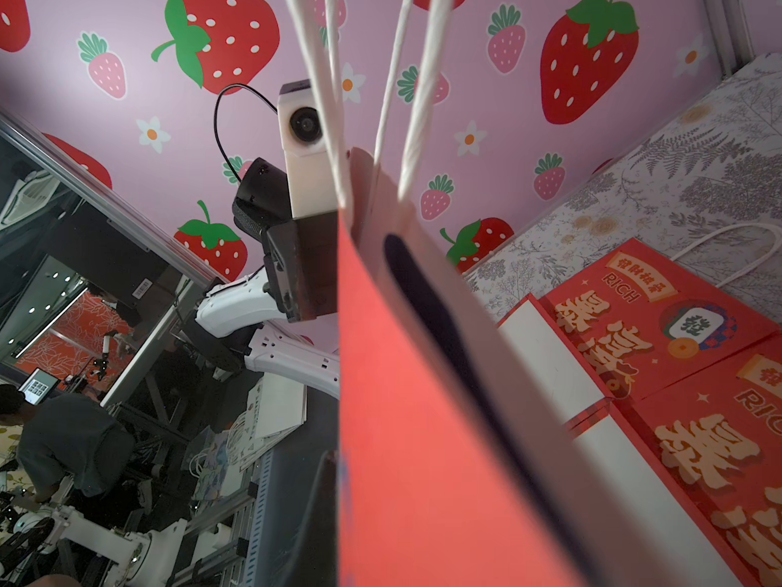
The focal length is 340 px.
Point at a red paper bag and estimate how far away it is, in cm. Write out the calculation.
Location: (648, 321)
Edge pixels: (616, 248), (697, 371)
Apparent span = √((697 - 616)² + (371 - 248)²) = 147 px
Actual span ≈ 20.1 cm
Distance from the camera = focal length · actual span / apparent span = 340 · 20.1 / 147 = 46.5 cm
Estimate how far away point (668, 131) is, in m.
0.597
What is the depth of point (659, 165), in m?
0.570
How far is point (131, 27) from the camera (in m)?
0.572
